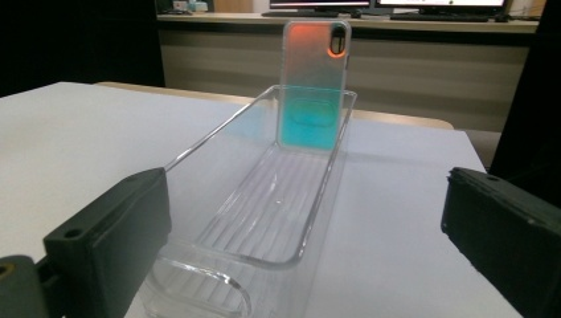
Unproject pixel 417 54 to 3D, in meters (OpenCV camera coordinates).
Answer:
(0.648, -0.488, 1.349)

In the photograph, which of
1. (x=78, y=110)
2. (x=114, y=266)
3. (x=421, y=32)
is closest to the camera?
(x=114, y=266)

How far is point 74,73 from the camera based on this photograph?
115.1 centimetres

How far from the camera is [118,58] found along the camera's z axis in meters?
1.286

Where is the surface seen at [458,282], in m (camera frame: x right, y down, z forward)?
(0.121, 0.084, 0.193)

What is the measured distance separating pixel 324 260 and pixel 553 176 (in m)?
1.220

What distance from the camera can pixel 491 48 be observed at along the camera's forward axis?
125.2 centimetres

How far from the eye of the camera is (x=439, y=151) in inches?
13.78

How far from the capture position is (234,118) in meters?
0.252

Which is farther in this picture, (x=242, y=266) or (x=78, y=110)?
(x=78, y=110)

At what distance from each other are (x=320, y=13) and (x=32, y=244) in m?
1.681

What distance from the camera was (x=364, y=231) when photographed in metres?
0.235

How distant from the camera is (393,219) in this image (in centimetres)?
24.7

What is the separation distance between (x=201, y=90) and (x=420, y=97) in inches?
48.01

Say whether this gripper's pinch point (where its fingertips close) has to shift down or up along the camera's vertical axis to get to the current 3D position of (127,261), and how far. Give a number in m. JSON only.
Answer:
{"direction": "down", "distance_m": 0.018}

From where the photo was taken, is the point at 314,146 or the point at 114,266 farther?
the point at 314,146

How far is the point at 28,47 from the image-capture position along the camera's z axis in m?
0.969

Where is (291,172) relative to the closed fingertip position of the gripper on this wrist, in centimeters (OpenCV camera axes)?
(0.4, 0.9, 19.6)

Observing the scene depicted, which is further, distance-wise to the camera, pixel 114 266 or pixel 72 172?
pixel 72 172

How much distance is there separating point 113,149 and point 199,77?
144.4 cm

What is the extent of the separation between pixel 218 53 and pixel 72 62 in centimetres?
70.4

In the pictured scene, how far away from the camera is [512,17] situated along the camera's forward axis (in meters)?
1.326

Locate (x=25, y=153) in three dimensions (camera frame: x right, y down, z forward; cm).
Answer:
(-31.5, -0.7, 35.4)

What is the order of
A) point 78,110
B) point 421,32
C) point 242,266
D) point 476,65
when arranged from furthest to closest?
point 476,65
point 421,32
point 78,110
point 242,266

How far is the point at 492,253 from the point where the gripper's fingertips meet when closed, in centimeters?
6.3

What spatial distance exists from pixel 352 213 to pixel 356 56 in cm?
134.5

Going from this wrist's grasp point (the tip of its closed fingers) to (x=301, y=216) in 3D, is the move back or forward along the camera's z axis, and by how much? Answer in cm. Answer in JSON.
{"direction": "forward", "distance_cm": 13.8}
